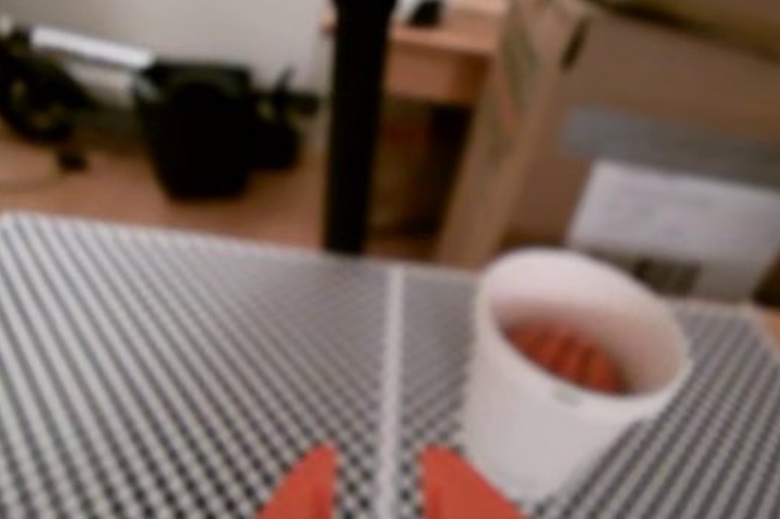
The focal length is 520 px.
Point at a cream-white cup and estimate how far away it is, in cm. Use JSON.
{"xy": [537, 428], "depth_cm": 21.7}
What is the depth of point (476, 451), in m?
0.256
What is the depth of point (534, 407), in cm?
21.1
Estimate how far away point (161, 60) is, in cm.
102.9
